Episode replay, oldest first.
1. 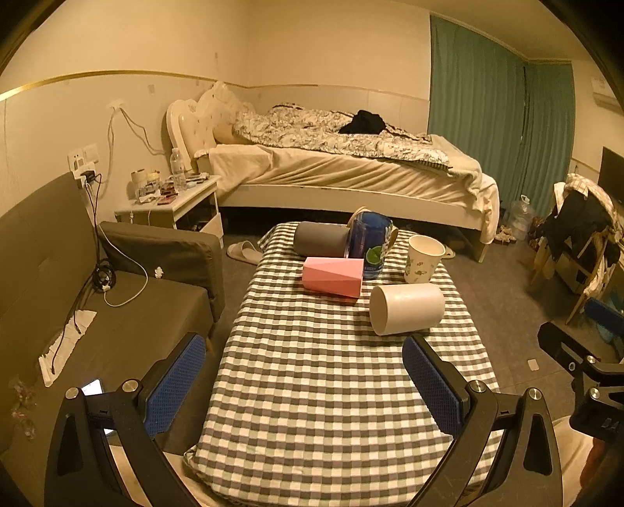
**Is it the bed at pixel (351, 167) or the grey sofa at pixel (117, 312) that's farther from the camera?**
bed

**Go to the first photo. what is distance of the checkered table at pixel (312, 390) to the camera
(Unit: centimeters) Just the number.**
26.1

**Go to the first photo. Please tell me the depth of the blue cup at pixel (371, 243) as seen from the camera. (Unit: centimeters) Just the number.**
39.2

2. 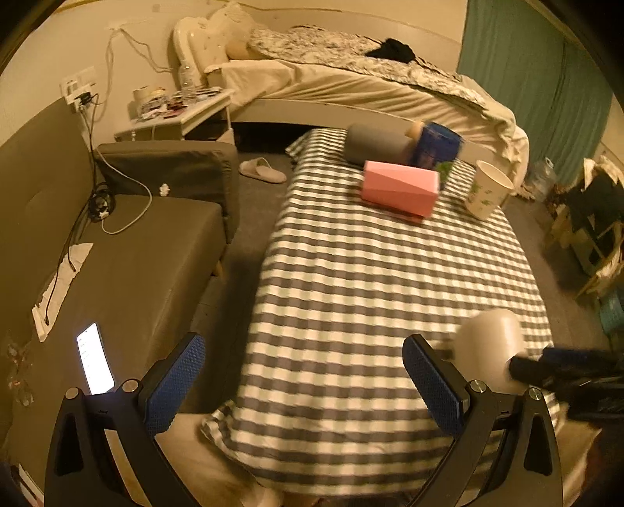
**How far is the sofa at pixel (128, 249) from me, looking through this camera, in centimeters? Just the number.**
49.5

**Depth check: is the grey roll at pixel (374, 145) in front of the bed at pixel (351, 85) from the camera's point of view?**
Yes

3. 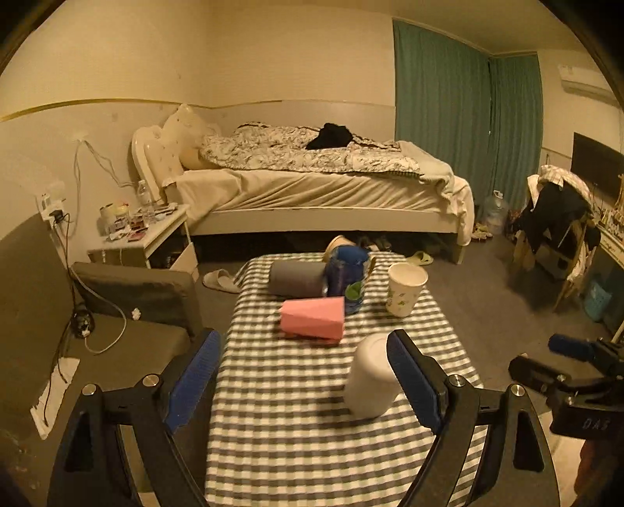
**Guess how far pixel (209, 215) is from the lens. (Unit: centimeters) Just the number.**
127.7

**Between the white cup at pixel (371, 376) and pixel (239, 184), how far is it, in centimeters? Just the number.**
124.2

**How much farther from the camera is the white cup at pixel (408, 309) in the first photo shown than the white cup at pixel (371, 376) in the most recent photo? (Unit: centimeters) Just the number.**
7.8

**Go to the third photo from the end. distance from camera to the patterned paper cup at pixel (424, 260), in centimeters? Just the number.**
37.3

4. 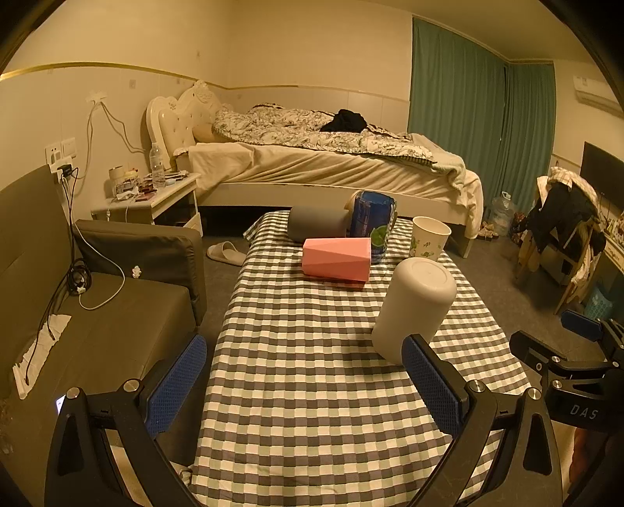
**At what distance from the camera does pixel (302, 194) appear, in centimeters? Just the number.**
126.5

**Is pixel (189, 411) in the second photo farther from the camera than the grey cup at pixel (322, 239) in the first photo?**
Yes

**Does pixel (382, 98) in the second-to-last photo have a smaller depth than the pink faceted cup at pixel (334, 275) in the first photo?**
No

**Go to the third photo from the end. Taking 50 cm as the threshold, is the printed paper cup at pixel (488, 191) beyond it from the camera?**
No

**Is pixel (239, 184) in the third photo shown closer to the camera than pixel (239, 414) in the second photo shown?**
No

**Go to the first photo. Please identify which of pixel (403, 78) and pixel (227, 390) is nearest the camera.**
pixel (227, 390)

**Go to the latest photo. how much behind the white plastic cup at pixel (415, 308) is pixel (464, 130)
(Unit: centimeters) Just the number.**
200.8

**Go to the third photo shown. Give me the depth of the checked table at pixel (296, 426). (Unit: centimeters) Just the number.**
25.2

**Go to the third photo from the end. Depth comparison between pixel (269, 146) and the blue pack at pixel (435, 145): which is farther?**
pixel (269, 146)

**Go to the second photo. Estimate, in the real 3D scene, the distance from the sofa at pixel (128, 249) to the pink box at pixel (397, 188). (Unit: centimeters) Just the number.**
61.0

